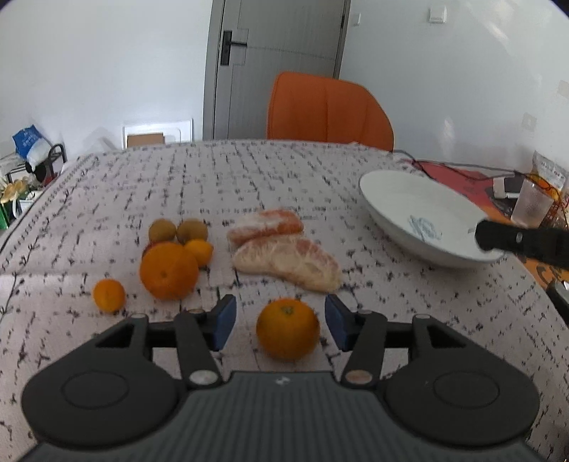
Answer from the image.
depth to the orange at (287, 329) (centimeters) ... 12.9
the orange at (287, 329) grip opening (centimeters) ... 3.5
